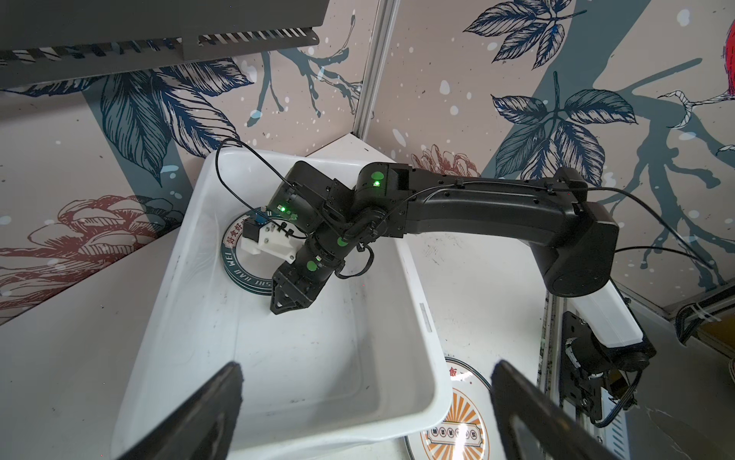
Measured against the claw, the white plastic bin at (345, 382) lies left.
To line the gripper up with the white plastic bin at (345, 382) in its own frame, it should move 3 centimetres left and 30 centimetres down.
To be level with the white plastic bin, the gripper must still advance 20 centimetres.
